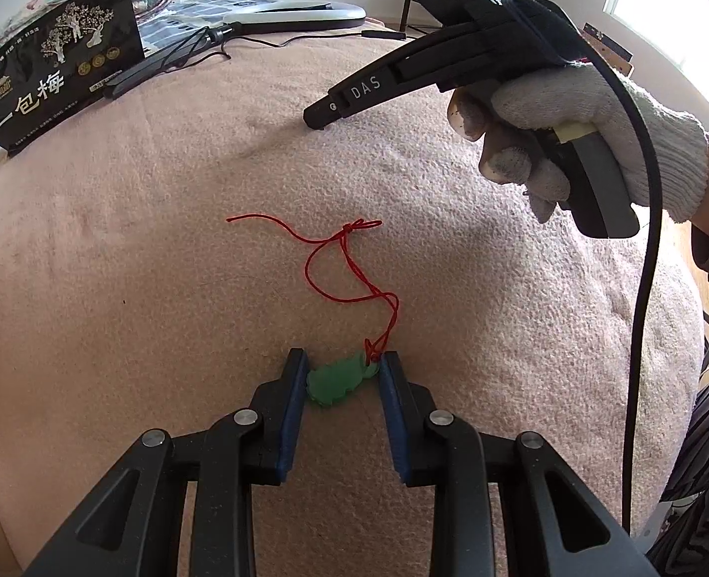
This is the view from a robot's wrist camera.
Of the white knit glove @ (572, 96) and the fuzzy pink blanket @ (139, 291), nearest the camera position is the white knit glove.
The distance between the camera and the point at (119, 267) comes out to thirteen centimetres.
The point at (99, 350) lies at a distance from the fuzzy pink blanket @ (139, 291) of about four centimetres.
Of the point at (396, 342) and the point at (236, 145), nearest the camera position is the point at (396, 342).
